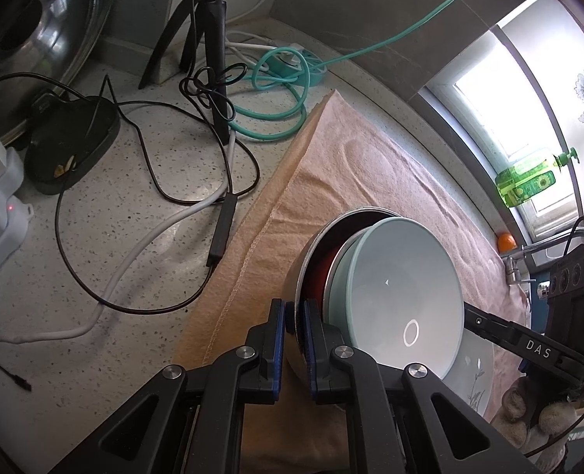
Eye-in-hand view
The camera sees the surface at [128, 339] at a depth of 0.148m.
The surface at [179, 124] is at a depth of 0.232m.
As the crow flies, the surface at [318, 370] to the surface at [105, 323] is 0.180m.
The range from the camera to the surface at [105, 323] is 0.143m.
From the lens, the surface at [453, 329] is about 0.132m away.
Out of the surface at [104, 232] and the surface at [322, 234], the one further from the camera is the surface at [104, 232].
